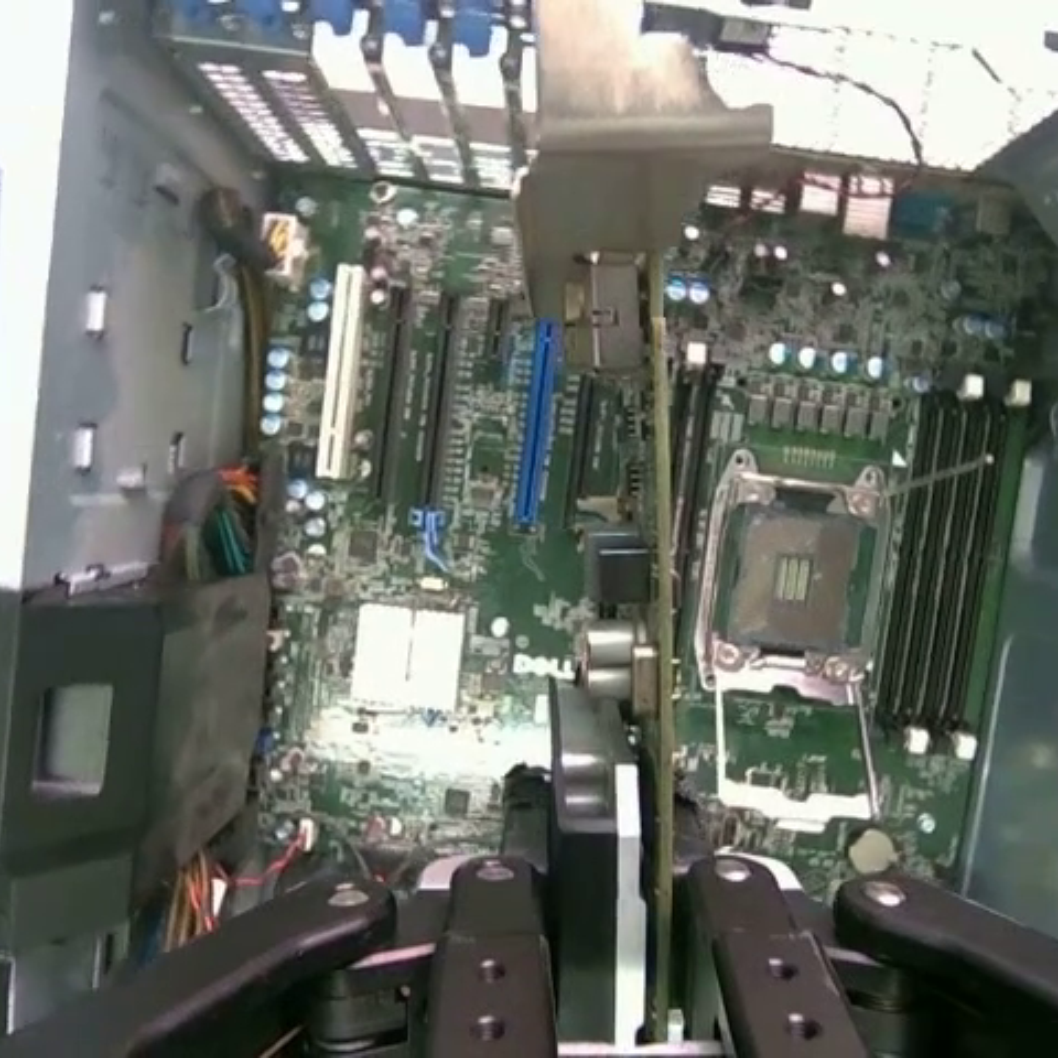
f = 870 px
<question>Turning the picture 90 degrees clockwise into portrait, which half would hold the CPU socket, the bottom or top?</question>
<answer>Bottom.</answer>
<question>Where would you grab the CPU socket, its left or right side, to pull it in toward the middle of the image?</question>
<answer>Left.</answer>
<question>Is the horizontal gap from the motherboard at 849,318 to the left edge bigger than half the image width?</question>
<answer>Yes.</answer>
